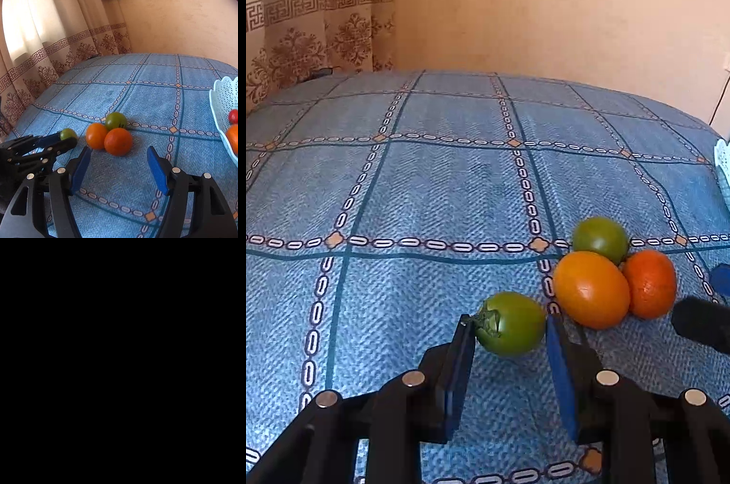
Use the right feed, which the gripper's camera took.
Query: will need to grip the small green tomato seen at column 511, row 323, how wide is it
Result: 3 cm
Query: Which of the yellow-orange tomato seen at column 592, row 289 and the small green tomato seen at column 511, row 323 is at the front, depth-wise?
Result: the small green tomato
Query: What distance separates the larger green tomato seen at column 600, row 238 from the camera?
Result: 16 cm
